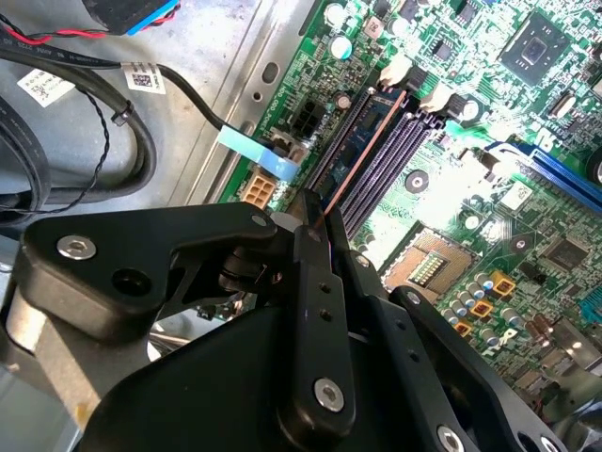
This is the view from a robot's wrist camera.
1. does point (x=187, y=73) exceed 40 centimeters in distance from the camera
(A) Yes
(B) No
B
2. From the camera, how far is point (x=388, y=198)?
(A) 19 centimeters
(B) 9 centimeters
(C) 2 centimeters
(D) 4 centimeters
A
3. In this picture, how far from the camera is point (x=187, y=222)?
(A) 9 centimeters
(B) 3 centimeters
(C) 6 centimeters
A
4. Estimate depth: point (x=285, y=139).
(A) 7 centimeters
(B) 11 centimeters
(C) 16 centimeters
C
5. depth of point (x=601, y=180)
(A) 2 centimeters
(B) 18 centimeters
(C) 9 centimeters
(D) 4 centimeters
B
